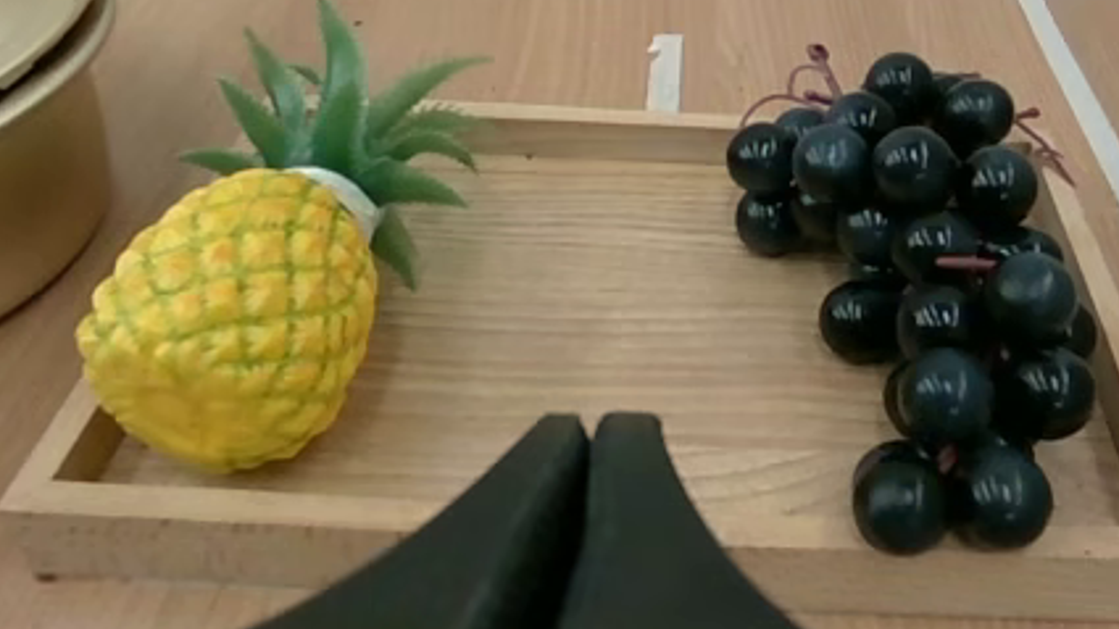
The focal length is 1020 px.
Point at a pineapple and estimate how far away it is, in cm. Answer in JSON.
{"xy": [227, 325], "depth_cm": 20.6}
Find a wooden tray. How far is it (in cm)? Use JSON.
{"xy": [591, 288], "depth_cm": 29.3}
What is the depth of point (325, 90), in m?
0.27
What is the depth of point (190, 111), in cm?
36.8
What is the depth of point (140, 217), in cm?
32.1
